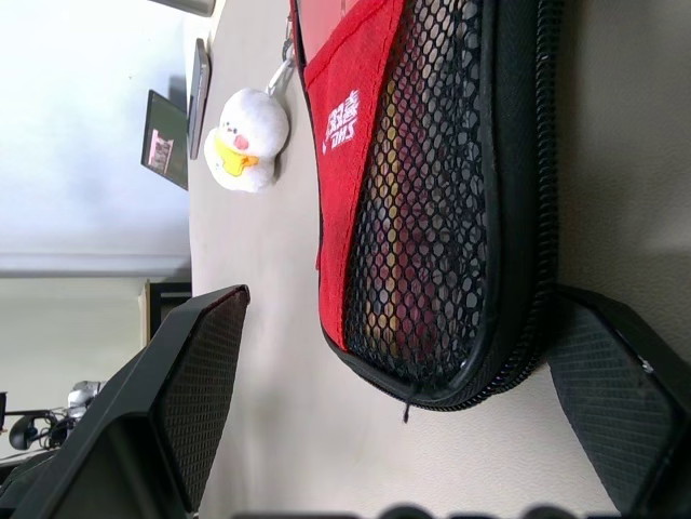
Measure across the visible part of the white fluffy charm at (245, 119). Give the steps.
Physical size: about 4.4 cm
Endpoints: (222, 111), (287, 134)
Size in pixels = sqrt((287 - 222)^2 + (134 - 111)^2) = 69 px
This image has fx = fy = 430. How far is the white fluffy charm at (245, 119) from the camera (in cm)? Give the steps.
Depth = focal length * physical size / size in pixels = 430 * 4.4 / 69 = 27.4 cm
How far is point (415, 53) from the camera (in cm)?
11.5
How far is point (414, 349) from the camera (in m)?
0.11
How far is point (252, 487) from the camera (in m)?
0.36
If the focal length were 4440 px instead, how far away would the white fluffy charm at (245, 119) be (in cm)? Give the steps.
Depth = focal length * physical size / size in pixels = 4440 * 4.4 / 69 = 283.1 cm
